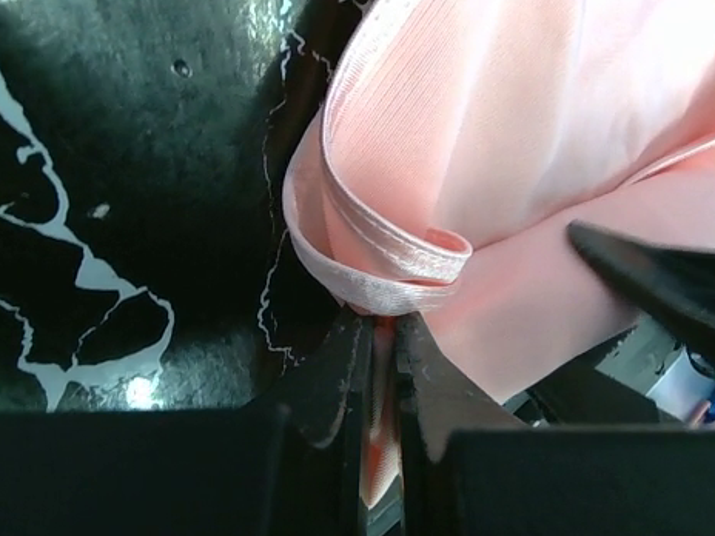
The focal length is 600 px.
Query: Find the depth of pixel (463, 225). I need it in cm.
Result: Its depth is about 16.6 cm.
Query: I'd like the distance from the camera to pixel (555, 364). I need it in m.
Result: About 0.179 m.
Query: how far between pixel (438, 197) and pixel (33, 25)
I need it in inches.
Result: Roughly 3.9 in in a straight line.
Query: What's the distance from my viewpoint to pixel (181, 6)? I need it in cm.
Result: The depth is 8.9 cm.
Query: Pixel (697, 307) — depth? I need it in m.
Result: Pixel (697, 307) sits about 0.163 m away.
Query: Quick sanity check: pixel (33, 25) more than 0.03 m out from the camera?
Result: yep
